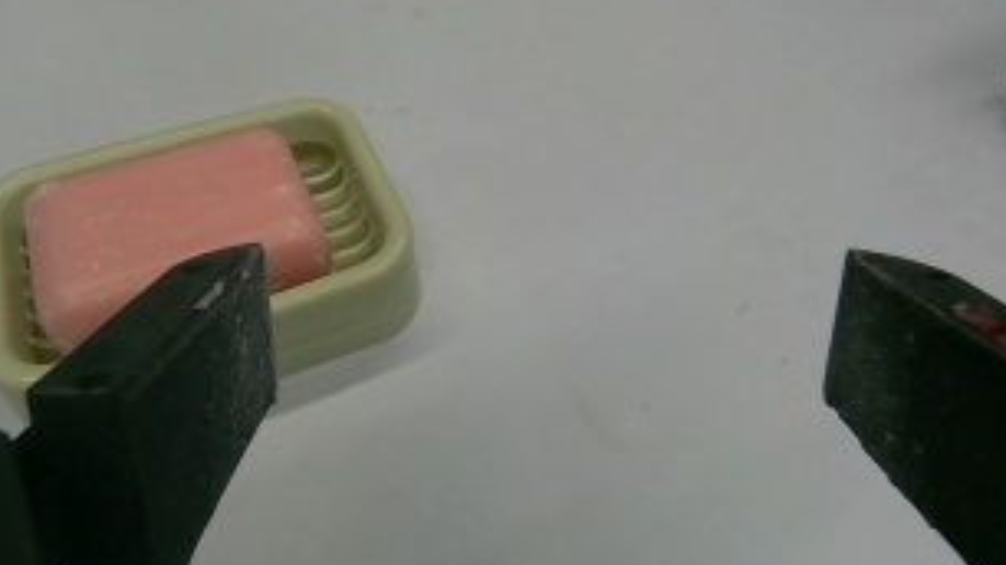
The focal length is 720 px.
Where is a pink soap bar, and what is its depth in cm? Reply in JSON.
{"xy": [212, 195], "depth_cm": 20.5}
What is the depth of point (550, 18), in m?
0.34
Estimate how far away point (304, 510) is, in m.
0.20
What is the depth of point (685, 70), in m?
0.32
